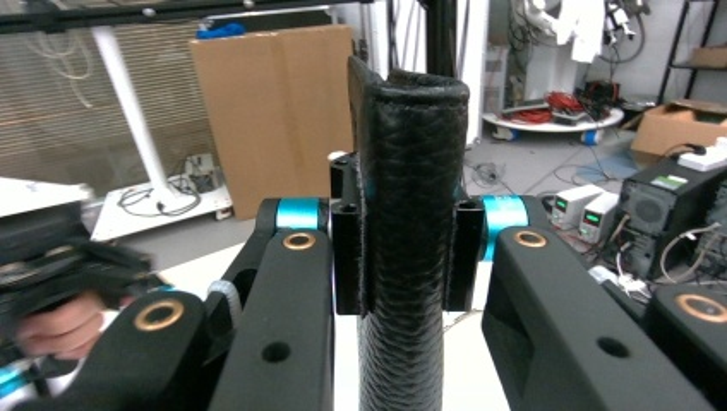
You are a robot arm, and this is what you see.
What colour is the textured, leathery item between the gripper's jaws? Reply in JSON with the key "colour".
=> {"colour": "black"}
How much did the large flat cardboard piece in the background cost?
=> The photo doesn't show what the cardboard cost, so I can't tell.
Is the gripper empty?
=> No, it's holding something.
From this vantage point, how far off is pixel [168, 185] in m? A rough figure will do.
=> 2.1
